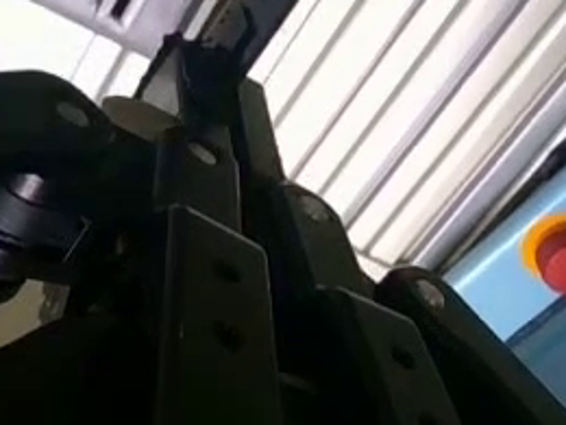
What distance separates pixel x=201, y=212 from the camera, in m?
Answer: I'd estimate 0.105 meters.
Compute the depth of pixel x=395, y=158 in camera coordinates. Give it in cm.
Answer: 42.3 centimeters or so.
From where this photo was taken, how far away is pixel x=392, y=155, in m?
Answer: I'd estimate 0.422 meters.
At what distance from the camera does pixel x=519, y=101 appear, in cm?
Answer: The camera is 41.1 centimeters from pixel x=519, y=101.
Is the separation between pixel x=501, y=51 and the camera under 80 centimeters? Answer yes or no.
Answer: Yes
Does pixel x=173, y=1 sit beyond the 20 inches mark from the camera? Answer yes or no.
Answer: No
